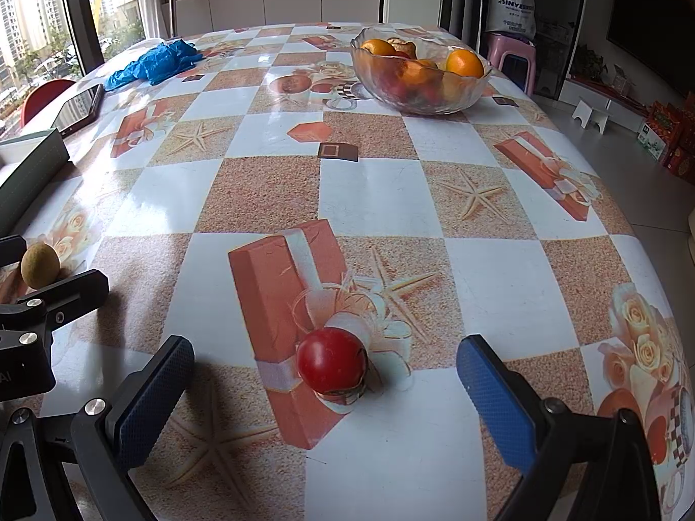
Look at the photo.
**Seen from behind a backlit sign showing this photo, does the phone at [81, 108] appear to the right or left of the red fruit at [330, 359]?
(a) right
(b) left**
a

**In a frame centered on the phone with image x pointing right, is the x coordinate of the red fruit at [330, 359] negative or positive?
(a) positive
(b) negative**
a

